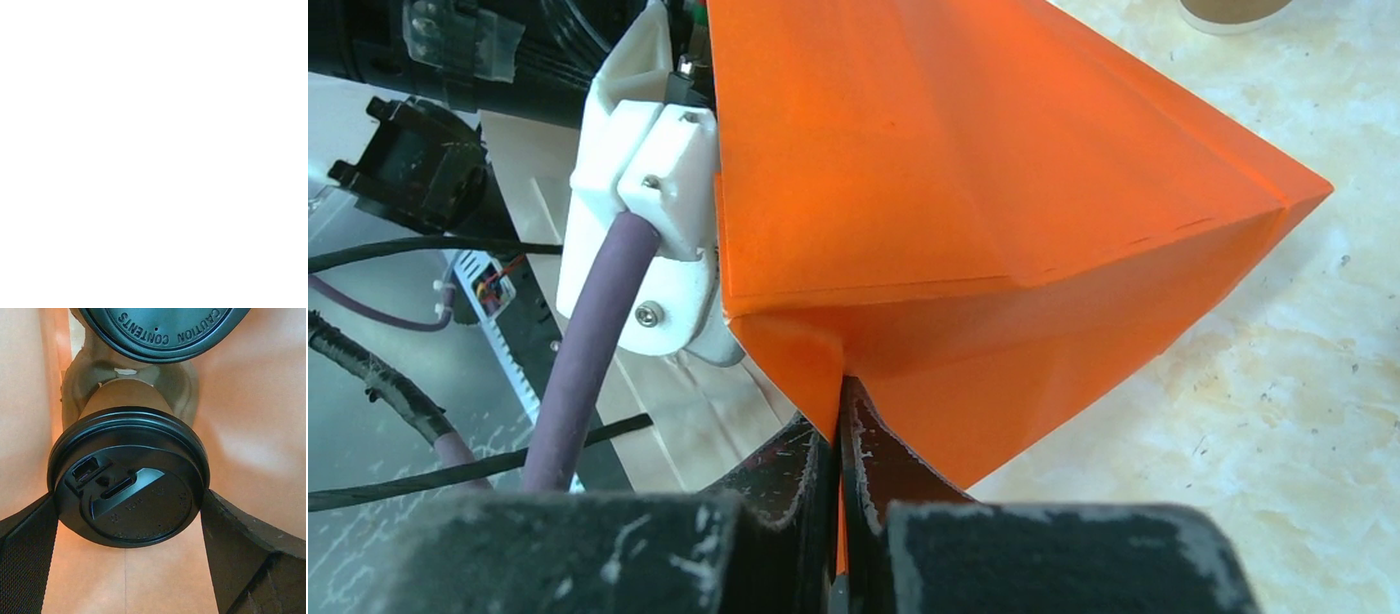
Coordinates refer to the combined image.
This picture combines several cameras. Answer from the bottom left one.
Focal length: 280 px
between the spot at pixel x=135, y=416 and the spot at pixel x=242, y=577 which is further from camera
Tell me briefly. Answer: The spot at pixel x=135, y=416 is more distant.
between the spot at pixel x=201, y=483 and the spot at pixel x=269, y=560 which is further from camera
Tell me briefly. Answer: The spot at pixel x=201, y=483 is more distant.
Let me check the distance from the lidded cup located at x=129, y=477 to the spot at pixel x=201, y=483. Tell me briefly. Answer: Roughly 36 mm in a straight line.
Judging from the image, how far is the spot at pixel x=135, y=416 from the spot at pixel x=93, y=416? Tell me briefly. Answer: Straight line: 19 mm.
